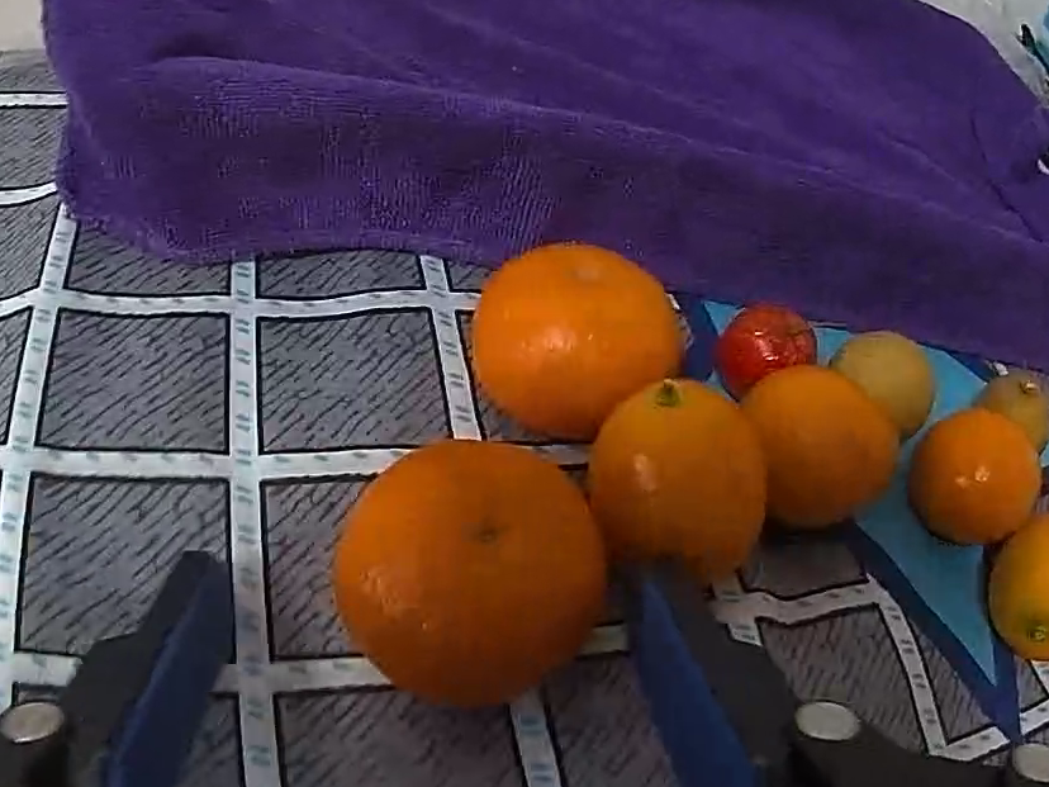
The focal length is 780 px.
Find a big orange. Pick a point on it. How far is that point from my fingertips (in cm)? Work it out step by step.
Where the fingertips would meet: pixel (427, 570), depth ≈ 13.1 cm
Big orange: pixel (470, 569), depth ≈ 10.1 cm
Ahead = object depth - fingertip depth = 10.1 - 13.1 = -3.0 cm
Right of the fingertips ≈ 0.6 cm
Down from the fingertips ≈ -0.8 cm
Straight-line distance = √(ahead² + right² + down²) = √((-3.0)² + 0.6² + (-0.8)²) = 3.2 cm
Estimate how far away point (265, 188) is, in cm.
15.6
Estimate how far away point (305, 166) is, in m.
0.15
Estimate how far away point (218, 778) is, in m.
0.10
